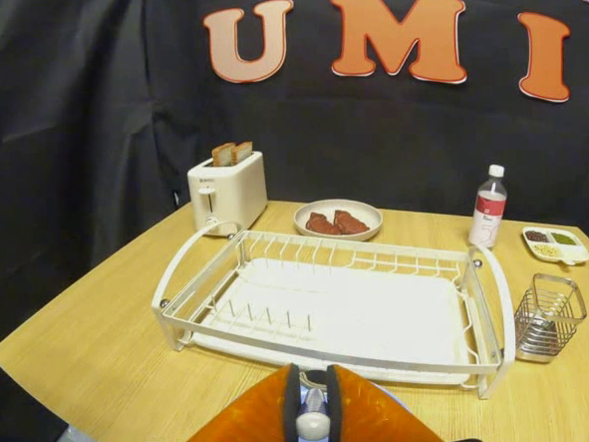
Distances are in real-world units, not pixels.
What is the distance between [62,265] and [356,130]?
924 mm

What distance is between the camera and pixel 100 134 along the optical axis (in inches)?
30.62

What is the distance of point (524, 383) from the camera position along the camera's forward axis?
0.263m

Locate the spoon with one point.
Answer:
(313, 421)

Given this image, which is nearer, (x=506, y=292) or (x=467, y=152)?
(x=506, y=292)

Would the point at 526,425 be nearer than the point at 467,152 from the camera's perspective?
Yes

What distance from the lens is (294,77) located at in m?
0.822

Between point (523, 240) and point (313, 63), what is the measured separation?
73.9cm

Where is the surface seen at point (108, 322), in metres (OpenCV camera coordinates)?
(-0.277, 0.167, 0.403)

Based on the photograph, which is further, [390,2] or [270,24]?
[270,24]

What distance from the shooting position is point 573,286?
299 mm

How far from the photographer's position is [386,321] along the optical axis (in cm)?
41.0

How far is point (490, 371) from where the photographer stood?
0.238 m

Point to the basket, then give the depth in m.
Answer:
[548,316], 0.275 m

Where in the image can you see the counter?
(113, 361)

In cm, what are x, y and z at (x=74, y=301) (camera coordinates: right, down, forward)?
(-37.4, 15.0, 44.2)

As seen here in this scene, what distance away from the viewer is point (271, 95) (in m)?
0.866

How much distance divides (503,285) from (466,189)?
1.969ft

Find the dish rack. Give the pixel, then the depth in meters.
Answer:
[330, 311], 0.436 meters

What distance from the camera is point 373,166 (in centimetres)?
86.6

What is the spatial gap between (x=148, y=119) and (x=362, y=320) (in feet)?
2.922

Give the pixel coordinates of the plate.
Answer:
(339, 233)
